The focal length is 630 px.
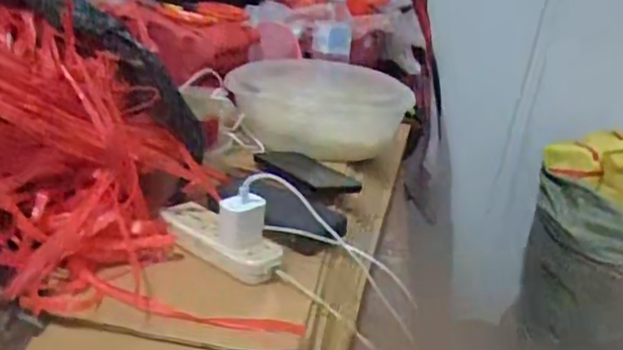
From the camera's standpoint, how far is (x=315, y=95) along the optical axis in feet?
3.09

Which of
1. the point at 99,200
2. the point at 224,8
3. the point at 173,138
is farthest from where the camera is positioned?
the point at 224,8

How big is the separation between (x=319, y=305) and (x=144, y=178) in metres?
0.22

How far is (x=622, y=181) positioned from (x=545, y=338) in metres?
0.43

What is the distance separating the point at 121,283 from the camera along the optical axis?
0.58 m

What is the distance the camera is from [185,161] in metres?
0.69

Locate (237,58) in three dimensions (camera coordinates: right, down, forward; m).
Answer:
(-0.139, -0.218, 1.199)

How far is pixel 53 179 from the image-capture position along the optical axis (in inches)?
22.79

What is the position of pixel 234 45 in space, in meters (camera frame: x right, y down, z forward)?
(-0.140, -0.235, 1.171)

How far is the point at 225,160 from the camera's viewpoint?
863 mm

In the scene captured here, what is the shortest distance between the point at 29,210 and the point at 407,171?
110.6 cm

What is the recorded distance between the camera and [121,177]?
61.4cm

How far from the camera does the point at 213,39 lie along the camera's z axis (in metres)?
1.16

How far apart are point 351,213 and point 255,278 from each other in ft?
0.81

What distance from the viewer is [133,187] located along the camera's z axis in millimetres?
627

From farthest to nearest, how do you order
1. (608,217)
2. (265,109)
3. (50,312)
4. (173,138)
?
(608,217) > (265,109) > (173,138) > (50,312)

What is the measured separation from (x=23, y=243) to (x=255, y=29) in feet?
2.38

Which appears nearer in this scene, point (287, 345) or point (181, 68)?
point (287, 345)

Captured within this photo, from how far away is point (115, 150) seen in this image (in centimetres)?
60.6

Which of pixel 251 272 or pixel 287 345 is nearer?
pixel 287 345

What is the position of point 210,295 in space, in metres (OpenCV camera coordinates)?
(-0.098, 0.118, 0.614)

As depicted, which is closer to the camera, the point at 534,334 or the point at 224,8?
the point at 224,8

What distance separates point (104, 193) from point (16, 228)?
8.4cm
